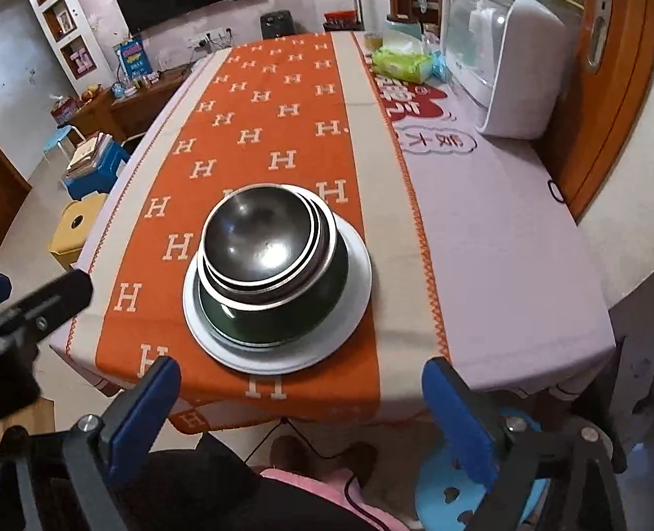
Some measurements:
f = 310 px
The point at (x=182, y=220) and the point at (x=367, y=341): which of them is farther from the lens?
The point at (x=182, y=220).
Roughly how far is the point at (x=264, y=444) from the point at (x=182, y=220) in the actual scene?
32.0in.
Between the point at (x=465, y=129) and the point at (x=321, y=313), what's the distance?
18.4in.
